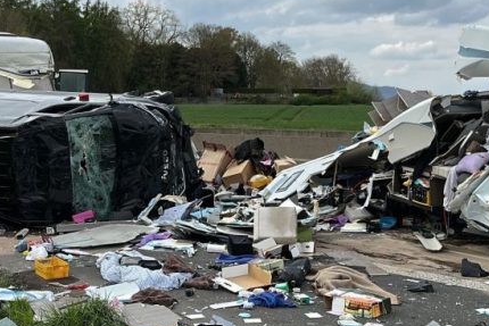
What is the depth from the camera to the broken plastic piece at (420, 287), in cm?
653.5
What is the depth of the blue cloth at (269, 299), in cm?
606.6
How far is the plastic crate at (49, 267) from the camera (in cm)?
690.2
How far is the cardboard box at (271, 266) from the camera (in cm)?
687.5
